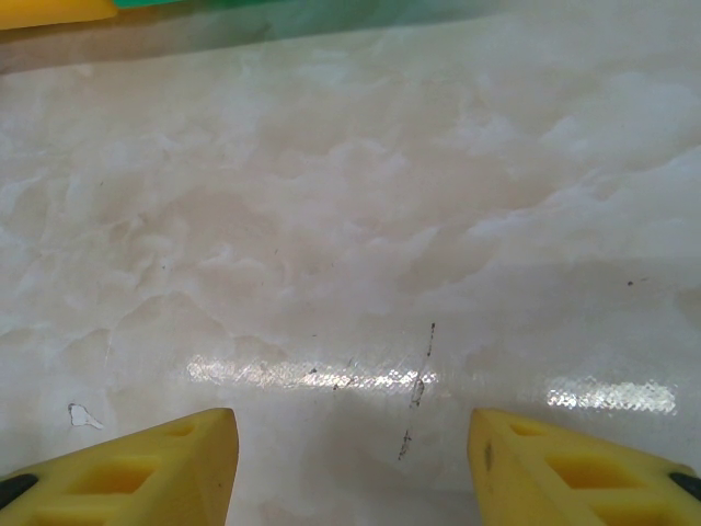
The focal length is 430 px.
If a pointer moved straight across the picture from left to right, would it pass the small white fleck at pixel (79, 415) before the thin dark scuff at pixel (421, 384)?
yes

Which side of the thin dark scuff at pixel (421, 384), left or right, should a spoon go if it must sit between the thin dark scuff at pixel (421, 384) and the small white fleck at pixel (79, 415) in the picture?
left

